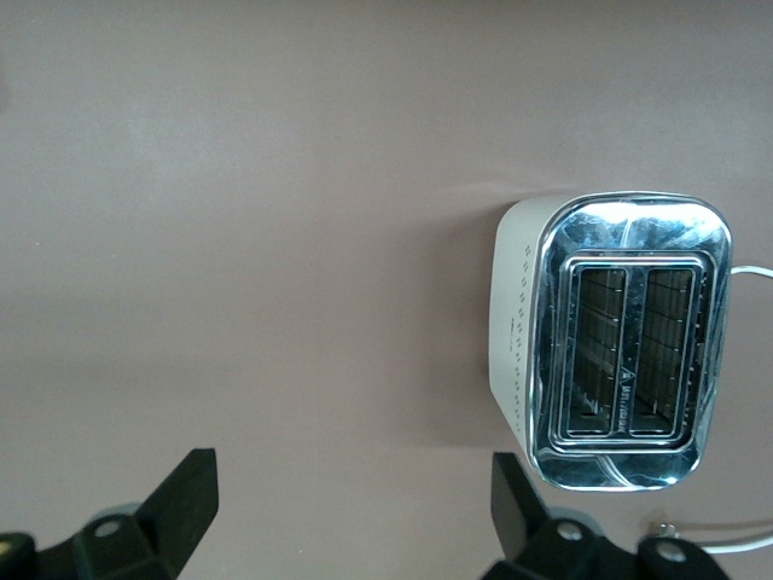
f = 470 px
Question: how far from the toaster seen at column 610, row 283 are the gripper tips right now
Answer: 28.7 cm

